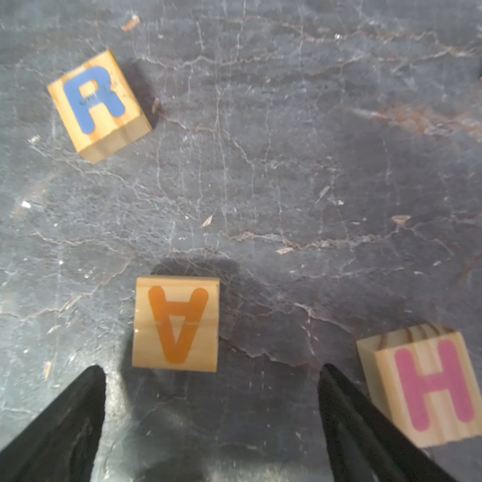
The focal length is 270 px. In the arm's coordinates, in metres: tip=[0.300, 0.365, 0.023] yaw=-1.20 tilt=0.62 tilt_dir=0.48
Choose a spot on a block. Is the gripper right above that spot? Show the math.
Block: at (175, 324)
Spot straight below the gripper: (215, 375)
Gap right in the image: about -0.014 m
Gap up in the image: about 0.020 m
Image right, in the arm's axes = (cos(yaw), sin(yaw)) = (cos(-1.20), sin(-1.20)) = (0.362, -0.932)
Image up, in the arm's axes = (-sin(yaw), cos(yaw)) = (0.932, 0.362)
Move = gap right * image right + gap up * image up = -0.014 * (0.362, -0.932) + 0.020 * (0.932, 0.362) = (0.014, 0.020) m
Goal = tip + move = (0.300, 0.365) + (0.014, 0.020) = (0.314, 0.385) m
Distance to move = sqrt(0.014^2 + 0.020^2) = 0.024 m
Lined up (within 0.02 m)? 0.024 >= 0.02, so no
